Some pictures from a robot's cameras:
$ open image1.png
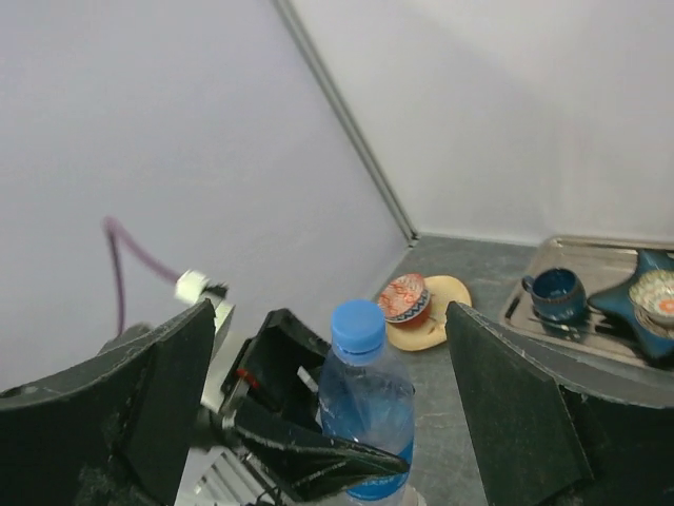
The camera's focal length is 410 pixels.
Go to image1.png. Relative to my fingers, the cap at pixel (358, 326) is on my right.
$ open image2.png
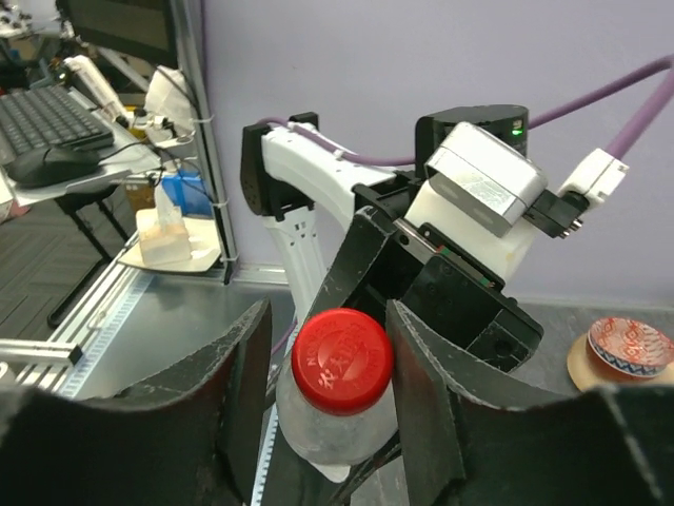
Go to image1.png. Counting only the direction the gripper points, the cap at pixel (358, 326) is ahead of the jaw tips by 40 millimeters.
